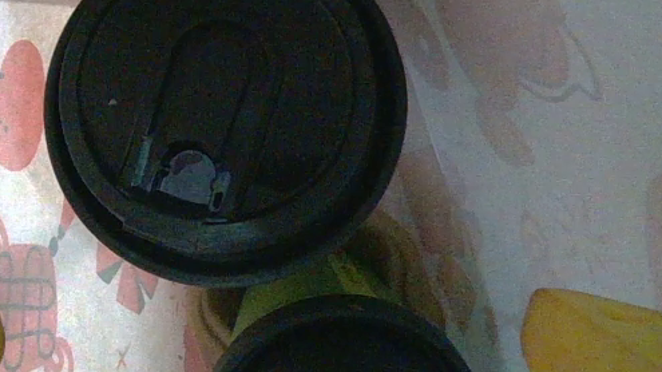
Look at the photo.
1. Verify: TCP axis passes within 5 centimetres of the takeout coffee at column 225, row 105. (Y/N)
Y
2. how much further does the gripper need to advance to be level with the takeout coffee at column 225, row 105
3.7 centimetres ahead.
